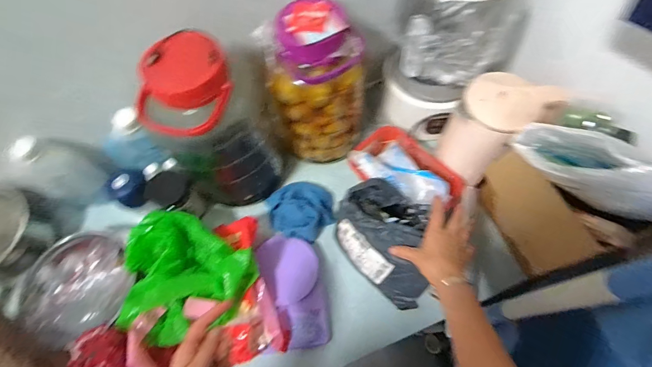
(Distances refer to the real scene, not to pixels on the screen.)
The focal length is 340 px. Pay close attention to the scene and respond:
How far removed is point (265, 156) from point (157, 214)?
257mm

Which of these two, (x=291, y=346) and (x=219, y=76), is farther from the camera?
(x=291, y=346)

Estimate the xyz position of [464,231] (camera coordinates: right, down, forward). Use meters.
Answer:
(0.227, 0.079, 0.550)

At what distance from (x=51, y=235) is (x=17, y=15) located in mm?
486

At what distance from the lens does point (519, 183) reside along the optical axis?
0.560 m

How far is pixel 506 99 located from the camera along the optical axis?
57.7cm

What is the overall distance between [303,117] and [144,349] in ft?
1.632

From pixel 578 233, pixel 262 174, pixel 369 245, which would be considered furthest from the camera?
pixel 262 174

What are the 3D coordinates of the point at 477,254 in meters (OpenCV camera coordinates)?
(0.318, 0.148, 0.706)

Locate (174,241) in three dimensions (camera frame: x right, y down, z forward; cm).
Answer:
(-29.6, 11.3, 65.7)

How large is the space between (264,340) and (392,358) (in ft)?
2.916

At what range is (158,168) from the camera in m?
0.715

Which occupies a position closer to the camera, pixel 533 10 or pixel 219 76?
pixel 219 76

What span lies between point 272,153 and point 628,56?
2.052 feet

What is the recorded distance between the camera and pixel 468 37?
0.550m

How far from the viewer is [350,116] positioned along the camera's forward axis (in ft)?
2.335

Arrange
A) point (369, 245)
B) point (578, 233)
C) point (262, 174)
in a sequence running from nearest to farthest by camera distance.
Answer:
point (578, 233) < point (369, 245) < point (262, 174)

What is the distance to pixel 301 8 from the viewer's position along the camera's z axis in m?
0.567

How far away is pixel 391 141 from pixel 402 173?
0.127 metres

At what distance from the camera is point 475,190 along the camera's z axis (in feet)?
2.418

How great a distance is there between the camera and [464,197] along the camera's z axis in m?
0.720

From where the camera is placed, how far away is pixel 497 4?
51.5 centimetres

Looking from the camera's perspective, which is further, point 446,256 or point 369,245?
point 369,245
